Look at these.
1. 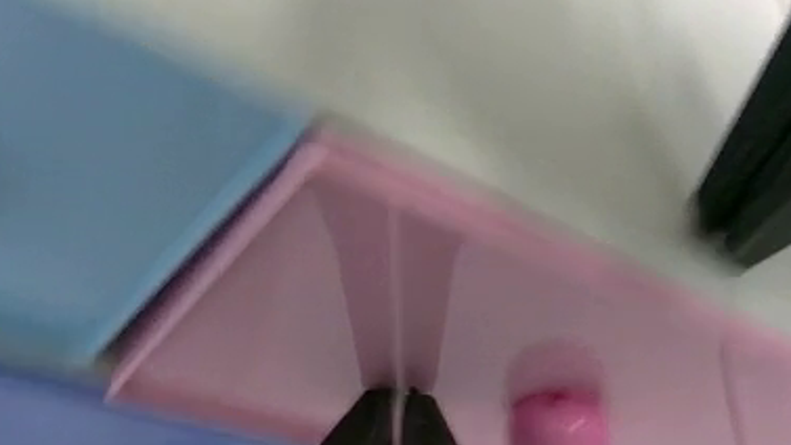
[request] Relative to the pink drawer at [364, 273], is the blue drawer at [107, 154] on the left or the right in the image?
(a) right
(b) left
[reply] (b)
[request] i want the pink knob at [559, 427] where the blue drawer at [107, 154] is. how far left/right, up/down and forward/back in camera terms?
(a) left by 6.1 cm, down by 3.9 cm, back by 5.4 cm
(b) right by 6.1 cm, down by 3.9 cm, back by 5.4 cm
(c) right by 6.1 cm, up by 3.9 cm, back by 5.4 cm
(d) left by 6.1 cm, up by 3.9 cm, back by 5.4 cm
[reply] (d)
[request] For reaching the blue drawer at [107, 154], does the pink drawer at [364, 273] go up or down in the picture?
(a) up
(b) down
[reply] (a)
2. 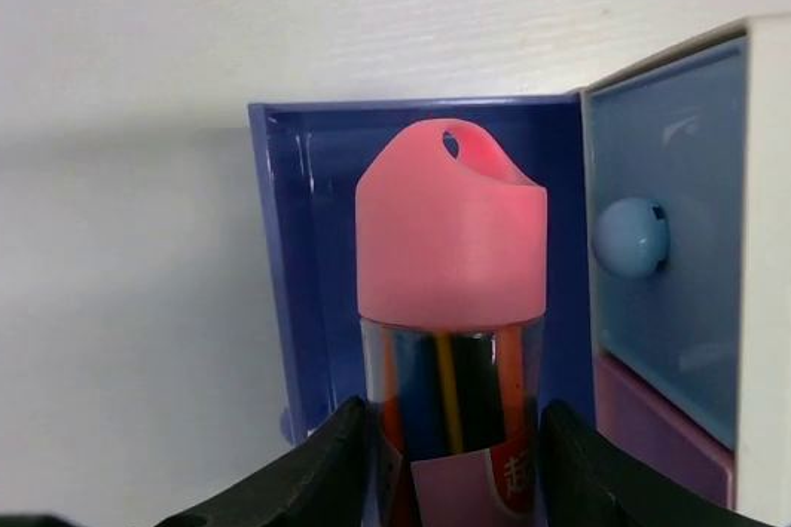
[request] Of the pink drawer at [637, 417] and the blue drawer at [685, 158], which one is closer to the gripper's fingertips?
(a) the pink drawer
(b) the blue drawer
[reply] (a)
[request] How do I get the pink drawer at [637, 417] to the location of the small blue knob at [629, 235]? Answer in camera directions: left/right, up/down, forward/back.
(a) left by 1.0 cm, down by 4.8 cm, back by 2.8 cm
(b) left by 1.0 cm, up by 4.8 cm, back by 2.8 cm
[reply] (b)
